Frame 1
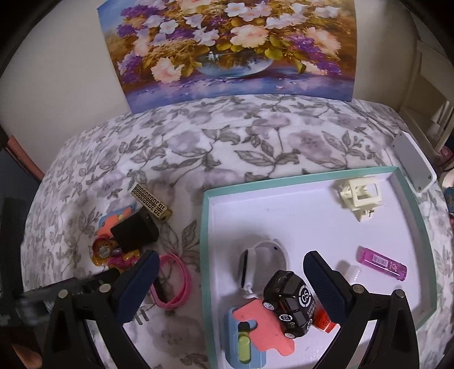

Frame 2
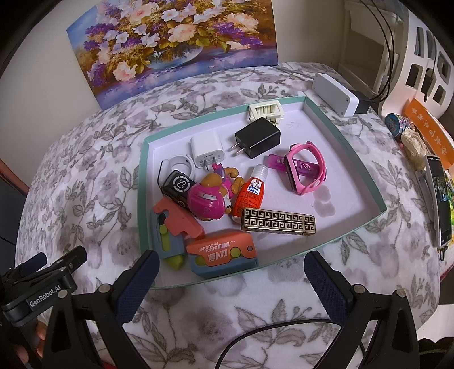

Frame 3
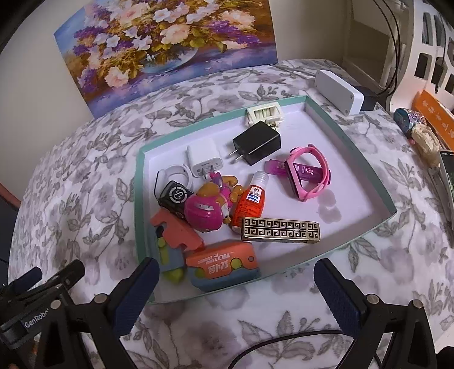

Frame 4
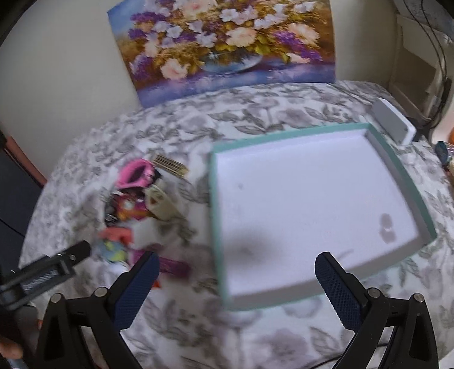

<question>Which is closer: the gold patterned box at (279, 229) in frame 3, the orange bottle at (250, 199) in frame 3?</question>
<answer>the gold patterned box</answer>
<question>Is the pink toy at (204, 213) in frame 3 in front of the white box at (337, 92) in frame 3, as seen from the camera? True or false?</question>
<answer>true</answer>
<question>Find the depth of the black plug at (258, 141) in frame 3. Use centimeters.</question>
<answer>about 22.6 cm</answer>
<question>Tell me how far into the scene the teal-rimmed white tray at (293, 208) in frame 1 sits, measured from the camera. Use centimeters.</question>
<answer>about 19.5 cm</answer>
